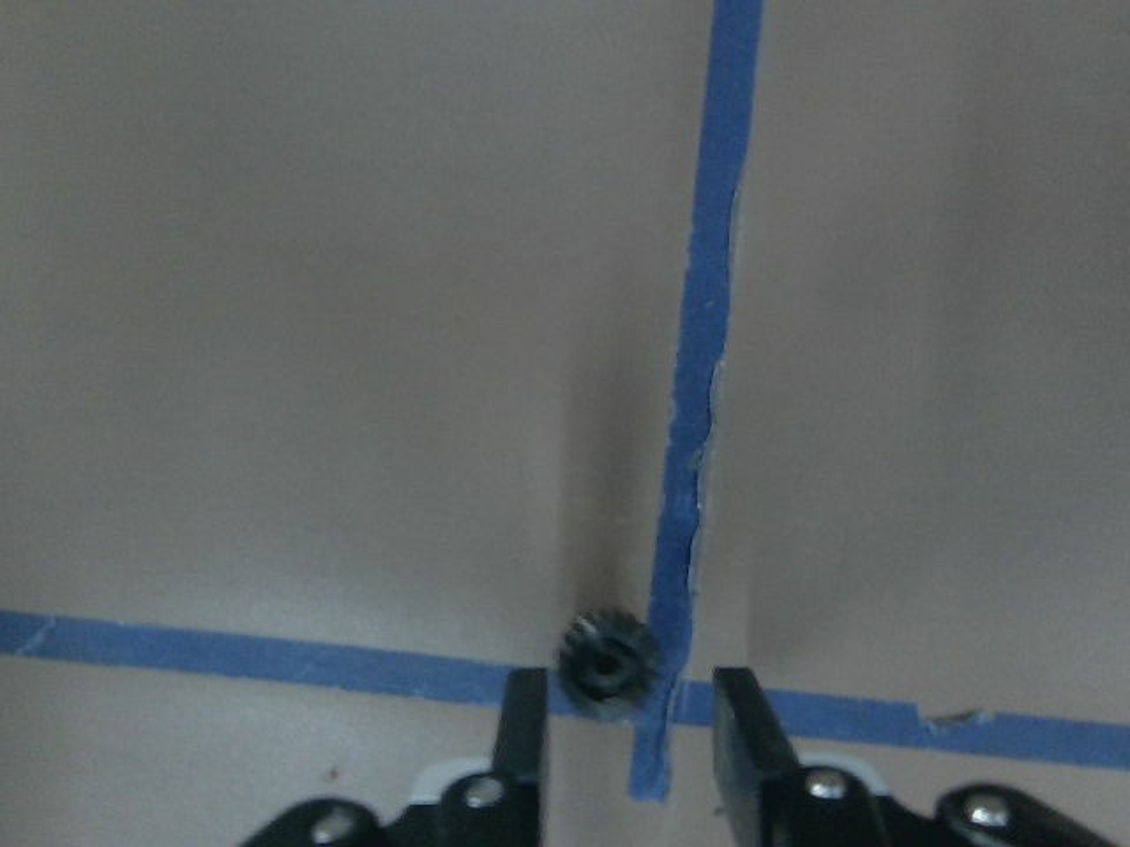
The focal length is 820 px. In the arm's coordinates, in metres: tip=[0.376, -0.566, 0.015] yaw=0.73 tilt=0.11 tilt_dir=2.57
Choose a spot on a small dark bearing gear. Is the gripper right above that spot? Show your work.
Small dark bearing gear: at (610, 653)
Spot straight below the gripper: (627, 701)
Error right in the picture ~ -0.003 m
Error up in the picture ~ 0.010 m
Picture right, in the arm's axes = (cos(yaw), sin(yaw)) = (cos(0.73), sin(0.73)) = (0.745, 0.667)
Picture up, in the arm's axes = (-sin(yaw), cos(yaw)) = (-0.667, 0.745)
Move = error right * picture right + error up * picture up = -0.003 * (0.745, 0.667) + 0.010 * (-0.667, 0.745) = (-0.009, 0.005) m
New position = tip + move = (0.376, -0.566) + (-0.009, 0.005) = (0.367, -0.561) m
Distance to move = sqrt((-0.009)**2 + 0.005**2) = 0.010 m
Lined up (within 0.02 m)? 0.010 < 0.02, so yes
